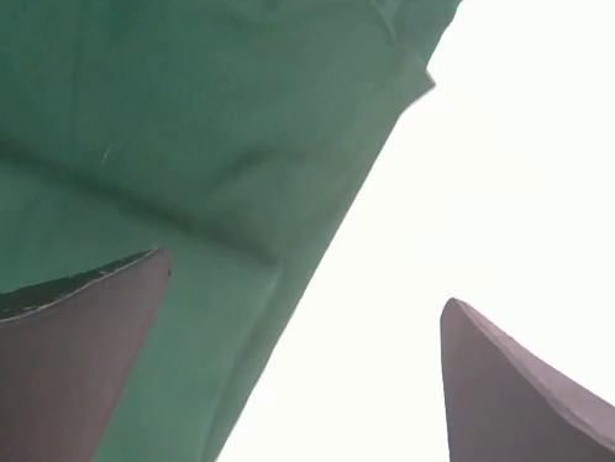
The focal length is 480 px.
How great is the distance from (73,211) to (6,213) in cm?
2.7

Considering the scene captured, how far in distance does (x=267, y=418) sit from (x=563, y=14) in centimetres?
39.2

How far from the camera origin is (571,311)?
1.659 feet

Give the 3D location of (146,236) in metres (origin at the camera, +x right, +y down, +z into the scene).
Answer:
(-0.081, 0.003, 0.238)

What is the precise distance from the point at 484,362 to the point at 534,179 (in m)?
0.360

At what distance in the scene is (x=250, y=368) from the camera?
296 mm

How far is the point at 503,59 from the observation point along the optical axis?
372 millimetres

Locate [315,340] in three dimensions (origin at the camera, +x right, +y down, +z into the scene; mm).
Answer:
(5, 74, 330)

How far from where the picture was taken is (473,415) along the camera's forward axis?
0.368 ft

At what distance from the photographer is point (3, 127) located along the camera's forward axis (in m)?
0.194

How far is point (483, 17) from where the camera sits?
35.1 centimetres

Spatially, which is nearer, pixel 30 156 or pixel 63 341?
pixel 63 341

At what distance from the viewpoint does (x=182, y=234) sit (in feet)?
0.816

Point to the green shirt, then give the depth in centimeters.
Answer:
(129, 99), 21.8 centimeters

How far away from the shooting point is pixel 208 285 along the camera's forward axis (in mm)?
266

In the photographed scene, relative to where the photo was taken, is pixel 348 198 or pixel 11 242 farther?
pixel 348 198

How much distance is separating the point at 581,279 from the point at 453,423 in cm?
44.7
